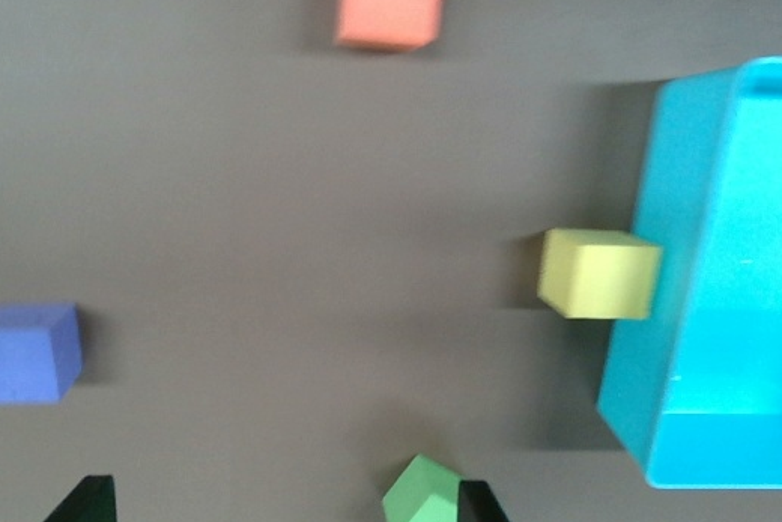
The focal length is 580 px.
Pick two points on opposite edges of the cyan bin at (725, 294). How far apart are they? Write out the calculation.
True span ≈ 31.6 cm
Edge pixels: (702, 75), (702, 488)
Span in the image = 488 - 75 = 413 px
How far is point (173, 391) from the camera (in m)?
0.520
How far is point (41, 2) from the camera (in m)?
0.420
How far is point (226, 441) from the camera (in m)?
0.539
